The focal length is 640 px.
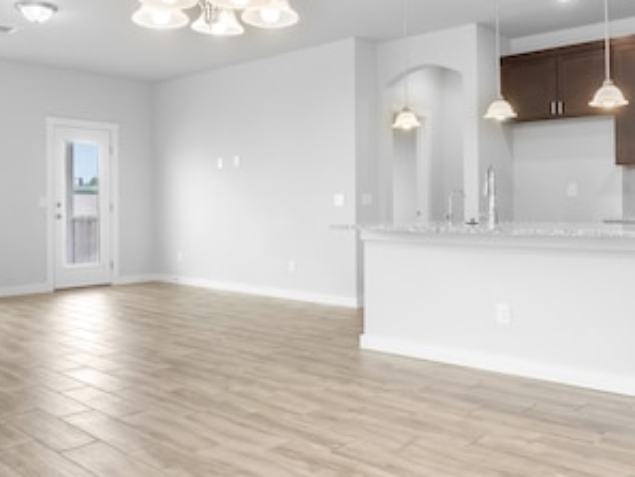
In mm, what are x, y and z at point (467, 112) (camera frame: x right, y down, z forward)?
(1520, -1311, 6575)

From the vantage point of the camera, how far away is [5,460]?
2.79m

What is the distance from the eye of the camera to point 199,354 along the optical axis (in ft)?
15.7

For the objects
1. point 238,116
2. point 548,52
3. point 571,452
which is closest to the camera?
point 571,452

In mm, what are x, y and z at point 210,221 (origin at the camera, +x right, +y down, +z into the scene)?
(-1454, -244, 8450)

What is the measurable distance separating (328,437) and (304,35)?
4.75 metres

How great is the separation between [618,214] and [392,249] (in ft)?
9.68

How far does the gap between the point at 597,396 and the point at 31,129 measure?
22.8 feet

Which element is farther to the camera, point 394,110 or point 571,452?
point 394,110

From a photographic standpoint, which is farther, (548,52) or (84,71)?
(84,71)

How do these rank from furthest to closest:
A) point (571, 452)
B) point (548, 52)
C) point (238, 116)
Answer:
point (238, 116), point (548, 52), point (571, 452)

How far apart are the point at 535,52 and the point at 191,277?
516 centimetres

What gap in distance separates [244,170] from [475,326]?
4.36 m

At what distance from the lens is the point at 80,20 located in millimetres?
5963

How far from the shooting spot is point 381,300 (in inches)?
192

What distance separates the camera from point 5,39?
6563 millimetres

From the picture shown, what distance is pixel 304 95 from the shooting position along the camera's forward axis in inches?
289

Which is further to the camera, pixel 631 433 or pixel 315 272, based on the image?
pixel 315 272

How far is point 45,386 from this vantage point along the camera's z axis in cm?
391

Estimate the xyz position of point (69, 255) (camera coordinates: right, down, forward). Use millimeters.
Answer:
(-3335, 216, 8338)

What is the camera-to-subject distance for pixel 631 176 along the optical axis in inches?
252

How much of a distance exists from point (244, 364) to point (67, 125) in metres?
5.21

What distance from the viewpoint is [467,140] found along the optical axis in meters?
6.62
